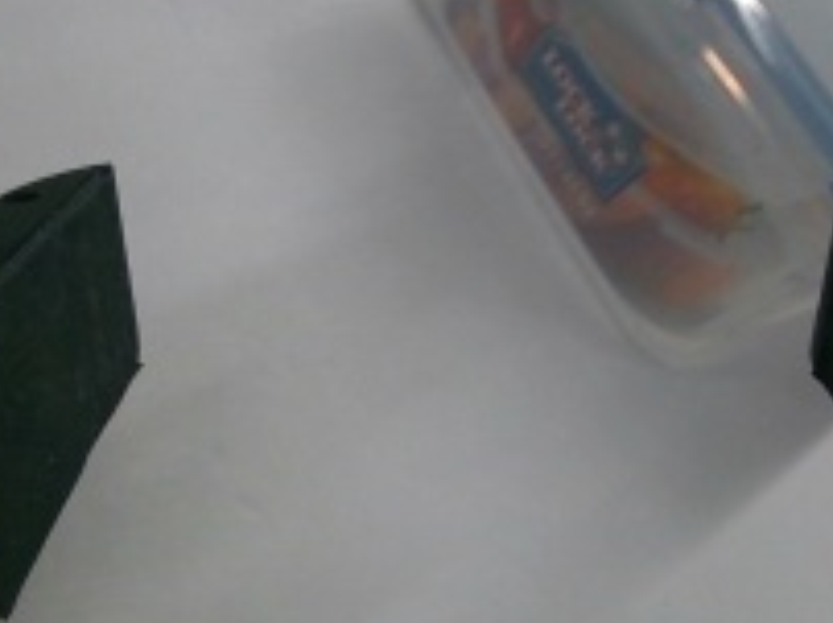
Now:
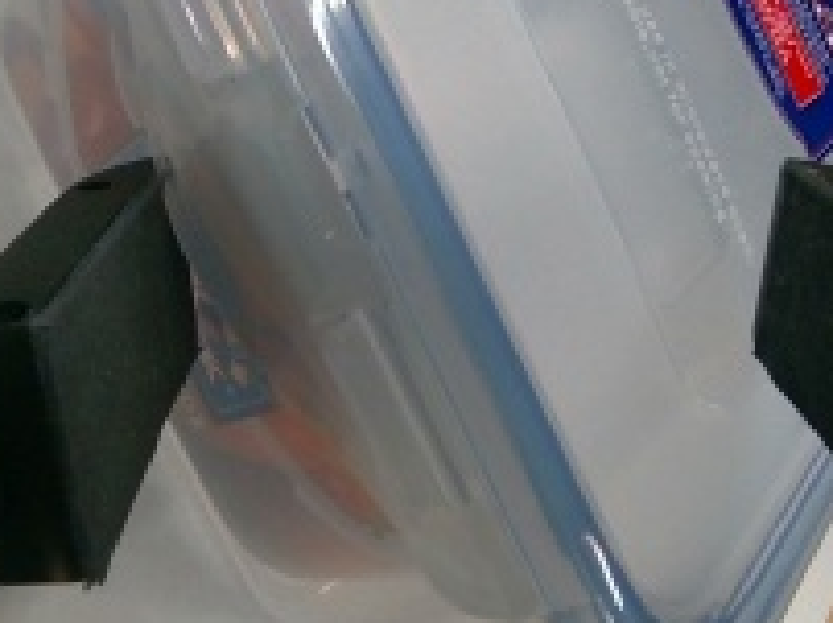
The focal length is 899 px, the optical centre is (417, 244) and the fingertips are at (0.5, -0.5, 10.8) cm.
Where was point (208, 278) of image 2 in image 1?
[597, 99]
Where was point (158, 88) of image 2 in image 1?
out of view
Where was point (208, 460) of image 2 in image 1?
[599, 239]
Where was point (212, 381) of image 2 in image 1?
[600, 173]
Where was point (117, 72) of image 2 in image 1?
out of view
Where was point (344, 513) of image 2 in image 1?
[702, 230]
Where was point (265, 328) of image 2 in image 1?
[640, 108]
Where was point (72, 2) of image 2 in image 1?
out of view
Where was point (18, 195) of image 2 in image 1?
[458, 110]
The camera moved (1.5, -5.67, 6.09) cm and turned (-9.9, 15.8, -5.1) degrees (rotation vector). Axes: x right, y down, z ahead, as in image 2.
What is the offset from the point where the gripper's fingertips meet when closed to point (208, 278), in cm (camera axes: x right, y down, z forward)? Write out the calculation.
Same point in image 1: (597, 99)
Lens distortion: small
With the camera's turn undone = (597, 99) rotated by (9.9, -15.8, 5.1) degrees = (368, -57)
Parallax in y = -57 − 278 = -335 px
Pixels from centre = -57 − 244 = -301 px
Depth = (focal length × move down − pixels from centre × move ahead) / parallax = (899 × (-5.67) − (-301) × 6.09) / (-335) = (-5097.33 − (-1833.09)) / (-335) = -3264.24 / (-335) = 9.7 cm
Right of the camera = (x − centre x) × depth / focal length = (208 − 417) × 9.7 / 899 = -2.3 cm
Down from the camera = (y − centre y) × depth / focal length = (278 − 244) × 9.7 / 899 = 0.4 cm
Offset = (right, down, depth) − fingertips = (-2.3, 0.4, 9.7) − (0.5, -0.5, 10.8) = (-2.8, 0.9, -1.1) cm
Between the fingers? maybe
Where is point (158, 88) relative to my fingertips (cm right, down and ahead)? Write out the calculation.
Same point in image 1: out of view, so can't triangulate
Depth ≈ 9.0 cm
Right of the camera = (x − centre x) × depth / focal length = (158 − 417) × 9.0 / 899 = -2.6 cm
Down from the camera = (y − centre y) × depth / focal length = (88 − 244) × 9.0 / 899 = -1.6 cm
Offset = (right, down, depth) − fingertips = (-2.6, -1.6, 9.0) − (0.5, -0.5, 10.8) = (-3.1, -1.1, -1.8) cm
Between the fingers? maybe
